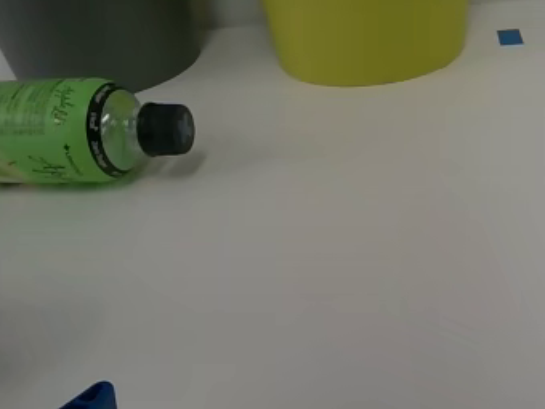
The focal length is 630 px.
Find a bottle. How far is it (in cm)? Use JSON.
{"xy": [66, 130], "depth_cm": 35.2}
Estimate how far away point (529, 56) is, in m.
0.487
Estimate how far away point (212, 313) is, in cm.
28.1
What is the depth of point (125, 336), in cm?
27.4
